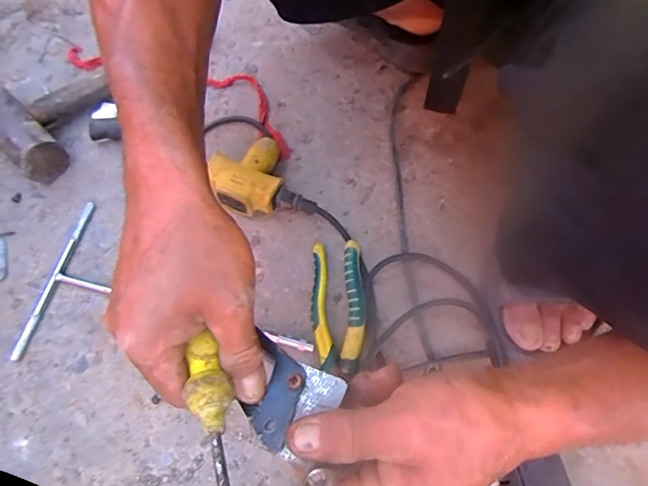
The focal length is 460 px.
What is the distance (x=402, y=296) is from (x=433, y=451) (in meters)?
0.270

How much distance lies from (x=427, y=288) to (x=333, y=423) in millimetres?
276

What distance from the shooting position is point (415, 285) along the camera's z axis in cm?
48.7

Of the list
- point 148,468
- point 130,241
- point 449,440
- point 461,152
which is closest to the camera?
point 449,440

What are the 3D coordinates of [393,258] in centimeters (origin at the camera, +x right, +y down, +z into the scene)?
(7.5, 1.6, 49.6)

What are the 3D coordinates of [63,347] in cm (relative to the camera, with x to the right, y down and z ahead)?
(-26.8, 10.7, 47.5)

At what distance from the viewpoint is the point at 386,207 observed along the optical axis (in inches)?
20.57

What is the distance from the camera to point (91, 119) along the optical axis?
1.861 ft

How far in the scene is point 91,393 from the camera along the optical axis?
457 mm

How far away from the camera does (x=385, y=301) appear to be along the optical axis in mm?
480

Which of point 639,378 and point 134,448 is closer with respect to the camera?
point 639,378

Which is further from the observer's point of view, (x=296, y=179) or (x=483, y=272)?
(x=296, y=179)

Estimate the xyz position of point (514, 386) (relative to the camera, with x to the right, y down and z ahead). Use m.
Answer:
(0.100, 0.075, 0.242)

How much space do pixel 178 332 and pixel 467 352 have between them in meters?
0.312

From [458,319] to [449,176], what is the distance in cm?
16.7

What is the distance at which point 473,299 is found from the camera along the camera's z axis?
0.475 meters

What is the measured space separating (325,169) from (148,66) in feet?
1.005

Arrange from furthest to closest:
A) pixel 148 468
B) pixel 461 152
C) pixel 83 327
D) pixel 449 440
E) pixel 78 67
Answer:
1. pixel 78 67
2. pixel 461 152
3. pixel 83 327
4. pixel 148 468
5. pixel 449 440

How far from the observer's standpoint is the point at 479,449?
218mm

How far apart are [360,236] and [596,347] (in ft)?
0.926

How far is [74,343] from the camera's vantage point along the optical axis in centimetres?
47.6

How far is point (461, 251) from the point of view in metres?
0.498

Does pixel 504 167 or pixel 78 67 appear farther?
pixel 78 67
